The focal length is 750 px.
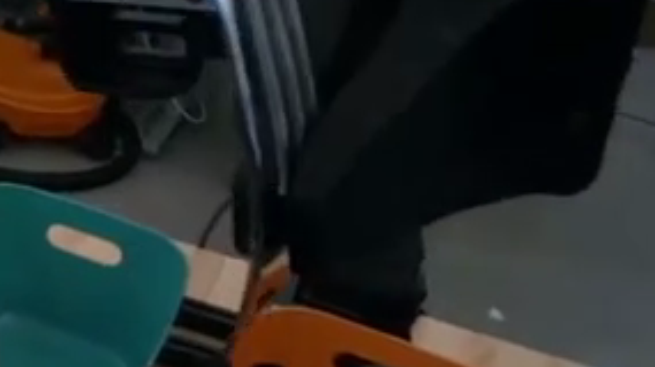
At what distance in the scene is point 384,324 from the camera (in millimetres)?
549

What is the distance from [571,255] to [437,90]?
2923 mm

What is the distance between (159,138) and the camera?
2796mm

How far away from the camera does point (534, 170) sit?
15.0 centimetres

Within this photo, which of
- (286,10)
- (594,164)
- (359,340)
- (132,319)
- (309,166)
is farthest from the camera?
(132,319)

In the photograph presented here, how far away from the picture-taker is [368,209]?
0.344ft

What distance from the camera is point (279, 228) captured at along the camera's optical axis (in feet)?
0.325

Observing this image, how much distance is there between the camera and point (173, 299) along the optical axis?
513mm

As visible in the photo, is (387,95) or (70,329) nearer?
(387,95)

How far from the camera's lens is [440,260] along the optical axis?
2.593 meters

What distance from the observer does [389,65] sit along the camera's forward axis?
110 millimetres

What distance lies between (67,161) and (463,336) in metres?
2.050

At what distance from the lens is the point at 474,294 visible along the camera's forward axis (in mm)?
2460

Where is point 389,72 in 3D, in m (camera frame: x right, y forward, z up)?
(0.008, 0.109, 0.015)

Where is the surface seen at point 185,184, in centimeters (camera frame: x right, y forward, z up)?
(-50.5, 261.1, -0.3)

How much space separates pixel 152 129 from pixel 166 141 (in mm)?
69

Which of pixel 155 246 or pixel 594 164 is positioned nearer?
pixel 594 164

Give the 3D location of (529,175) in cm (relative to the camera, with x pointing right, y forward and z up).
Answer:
(3.7, 15.0, 0.1)

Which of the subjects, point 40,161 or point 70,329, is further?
point 40,161

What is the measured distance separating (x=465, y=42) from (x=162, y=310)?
0.449m

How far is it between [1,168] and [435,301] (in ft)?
4.806

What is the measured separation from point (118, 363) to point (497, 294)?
81.75 inches

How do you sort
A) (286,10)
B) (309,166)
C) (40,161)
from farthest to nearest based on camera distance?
(40,161) > (286,10) > (309,166)
